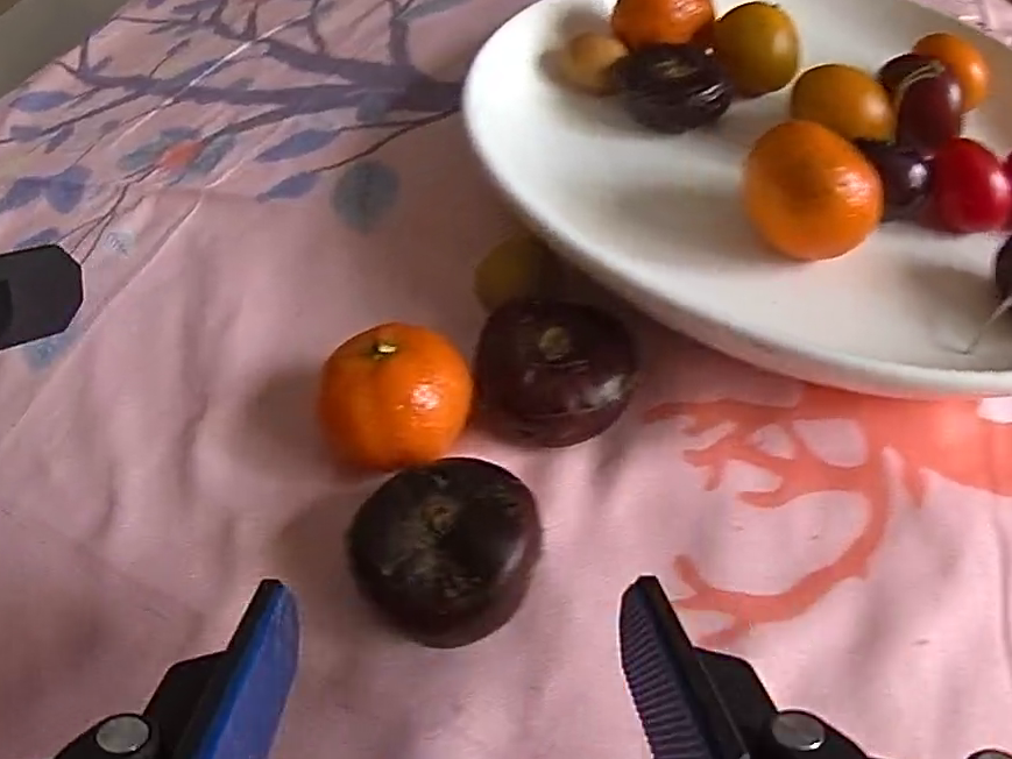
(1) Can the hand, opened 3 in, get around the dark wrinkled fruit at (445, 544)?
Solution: yes
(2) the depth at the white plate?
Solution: Around 8.4 in.
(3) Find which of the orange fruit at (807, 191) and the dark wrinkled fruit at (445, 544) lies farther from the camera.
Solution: The orange fruit is deeper.
